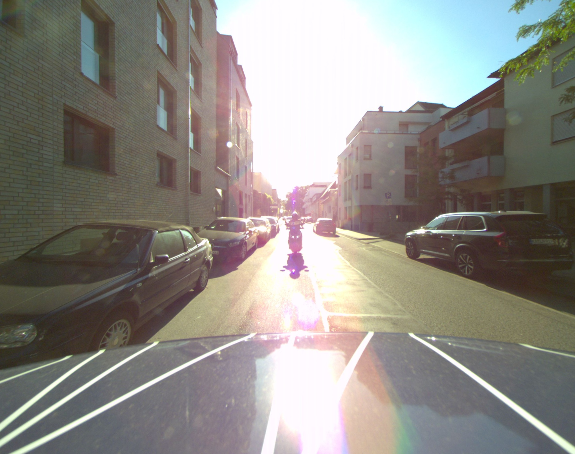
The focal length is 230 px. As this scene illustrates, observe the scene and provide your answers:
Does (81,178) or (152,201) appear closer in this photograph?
(81,178)

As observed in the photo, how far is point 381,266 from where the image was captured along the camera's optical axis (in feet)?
25.9

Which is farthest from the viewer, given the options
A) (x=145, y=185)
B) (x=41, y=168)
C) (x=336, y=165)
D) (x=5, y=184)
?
(x=336, y=165)

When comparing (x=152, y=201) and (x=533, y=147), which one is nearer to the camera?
(x=152, y=201)

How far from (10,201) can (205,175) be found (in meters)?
9.03

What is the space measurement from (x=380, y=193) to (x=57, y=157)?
22985 mm

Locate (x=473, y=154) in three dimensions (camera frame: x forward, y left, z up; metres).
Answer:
(16.60, -13.95, 5.46)

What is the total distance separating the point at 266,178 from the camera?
44.4m

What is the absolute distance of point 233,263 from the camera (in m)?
7.69

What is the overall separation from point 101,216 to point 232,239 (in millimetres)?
3533

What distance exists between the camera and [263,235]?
42.1ft

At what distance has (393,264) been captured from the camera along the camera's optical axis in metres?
8.40

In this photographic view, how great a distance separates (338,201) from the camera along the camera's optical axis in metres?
32.1

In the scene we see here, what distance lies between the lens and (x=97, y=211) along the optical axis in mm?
5930

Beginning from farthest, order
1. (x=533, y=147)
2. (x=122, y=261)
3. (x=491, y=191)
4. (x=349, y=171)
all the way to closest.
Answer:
(x=349, y=171) → (x=491, y=191) → (x=533, y=147) → (x=122, y=261)

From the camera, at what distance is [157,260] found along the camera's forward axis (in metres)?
3.42

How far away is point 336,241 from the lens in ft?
52.3

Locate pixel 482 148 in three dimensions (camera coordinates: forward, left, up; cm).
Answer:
(1573, -1392, 560)

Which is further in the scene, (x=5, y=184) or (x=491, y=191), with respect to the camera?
(x=491, y=191)

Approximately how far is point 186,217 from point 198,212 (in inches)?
52.1

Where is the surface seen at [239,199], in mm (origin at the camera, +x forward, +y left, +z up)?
(20750, 4339, 2475)

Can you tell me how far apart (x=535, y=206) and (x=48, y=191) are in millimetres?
20656

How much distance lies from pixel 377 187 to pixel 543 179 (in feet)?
40.9
